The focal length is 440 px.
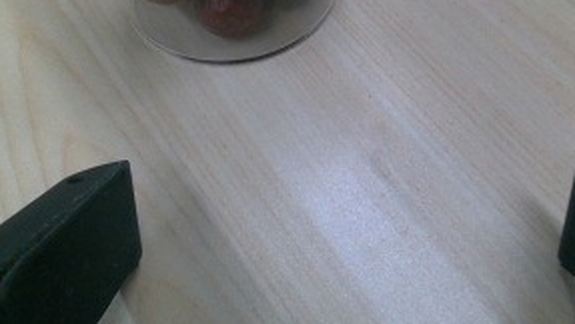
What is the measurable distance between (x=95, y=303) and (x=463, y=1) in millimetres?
123

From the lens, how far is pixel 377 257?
96 mm

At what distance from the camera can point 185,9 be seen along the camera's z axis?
0.11 meters

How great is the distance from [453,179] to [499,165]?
12 millimetres

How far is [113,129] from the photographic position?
0.11m

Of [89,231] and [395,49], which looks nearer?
[89,231]

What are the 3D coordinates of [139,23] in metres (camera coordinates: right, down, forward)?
(-0.042, -0.040, 0.125)

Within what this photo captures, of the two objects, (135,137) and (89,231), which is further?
(135,137)

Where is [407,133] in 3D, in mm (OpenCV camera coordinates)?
(30, -7, 108)

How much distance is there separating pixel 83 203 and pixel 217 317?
0.04 m

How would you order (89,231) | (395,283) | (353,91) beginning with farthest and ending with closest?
(353,91) → (395,283) → (89,231)

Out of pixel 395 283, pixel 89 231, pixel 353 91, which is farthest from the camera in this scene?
pixel 353 91

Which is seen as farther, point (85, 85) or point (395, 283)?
point (85, 85)

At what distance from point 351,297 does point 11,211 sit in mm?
81

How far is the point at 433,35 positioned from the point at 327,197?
59 millimetres

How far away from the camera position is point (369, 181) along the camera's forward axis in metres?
0.10

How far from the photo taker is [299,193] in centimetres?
10.3

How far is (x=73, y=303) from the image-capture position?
0.07 m

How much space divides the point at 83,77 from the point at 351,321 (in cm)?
9.4

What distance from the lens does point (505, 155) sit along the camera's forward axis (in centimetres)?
10.5

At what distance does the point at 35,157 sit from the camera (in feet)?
0.36

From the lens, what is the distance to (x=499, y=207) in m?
0.10

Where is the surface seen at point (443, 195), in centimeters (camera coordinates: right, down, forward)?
(3.7, 0.8, 10.1)
